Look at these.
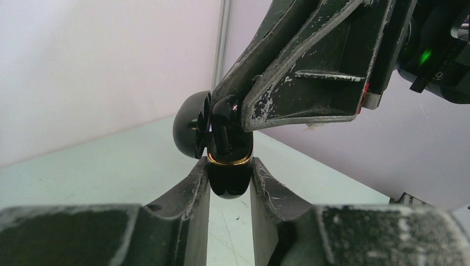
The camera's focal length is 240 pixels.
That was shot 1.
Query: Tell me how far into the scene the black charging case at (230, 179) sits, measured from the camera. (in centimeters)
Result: Roughly 11.6 centimetres.
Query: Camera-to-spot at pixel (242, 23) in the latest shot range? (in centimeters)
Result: Roughly 82.2 centimetres.
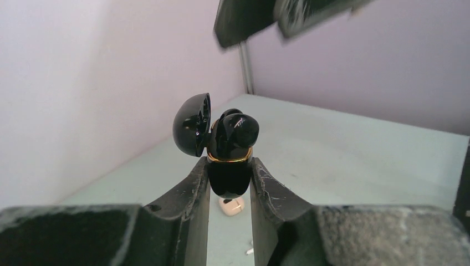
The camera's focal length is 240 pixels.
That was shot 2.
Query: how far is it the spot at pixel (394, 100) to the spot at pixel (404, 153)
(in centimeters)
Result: Roughly 19.2 centimetres.
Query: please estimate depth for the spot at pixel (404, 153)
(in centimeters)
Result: Roughly 53.4 centimetres.
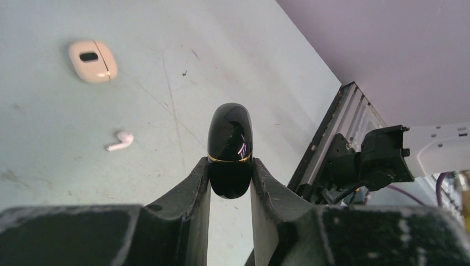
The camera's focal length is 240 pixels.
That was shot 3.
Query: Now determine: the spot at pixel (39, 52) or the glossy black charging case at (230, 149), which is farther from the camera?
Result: The spot at pixel (39, 52).
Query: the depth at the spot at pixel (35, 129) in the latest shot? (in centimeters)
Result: Roughly 24.5 centimetres.
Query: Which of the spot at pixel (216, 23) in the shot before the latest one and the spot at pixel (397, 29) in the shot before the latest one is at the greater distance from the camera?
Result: The spot at pixel (397, 29) in the shot before the latest one.
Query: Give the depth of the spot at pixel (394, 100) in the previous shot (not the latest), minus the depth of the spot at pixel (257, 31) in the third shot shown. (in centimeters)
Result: 15.2 centimetres.
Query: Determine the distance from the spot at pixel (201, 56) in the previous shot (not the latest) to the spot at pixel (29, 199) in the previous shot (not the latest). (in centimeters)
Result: Roughly 60.9 centimetres.
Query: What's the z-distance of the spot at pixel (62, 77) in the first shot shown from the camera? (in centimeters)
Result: Roughly 54.5 centimetres.
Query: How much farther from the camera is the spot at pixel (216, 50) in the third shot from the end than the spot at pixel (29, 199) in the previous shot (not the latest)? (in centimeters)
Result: 33.9 centimetres.
